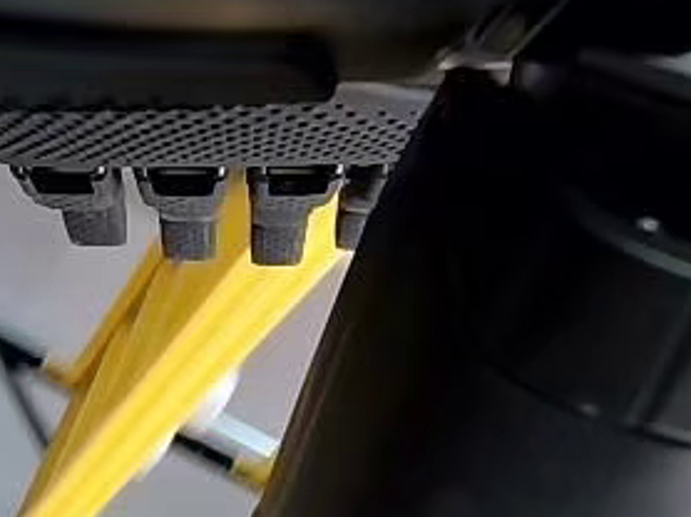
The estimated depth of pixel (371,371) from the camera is 6 centimetres.
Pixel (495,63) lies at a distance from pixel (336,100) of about 2 centimetres.
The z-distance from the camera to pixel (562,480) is 6 centimetres.
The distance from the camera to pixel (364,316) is 6 centimetres.
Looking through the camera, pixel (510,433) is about 6 centimetres away.
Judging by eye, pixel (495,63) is 6 centimetres from the camera.
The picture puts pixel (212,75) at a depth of 6 centimetres.
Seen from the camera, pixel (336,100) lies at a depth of 8 centimetres.
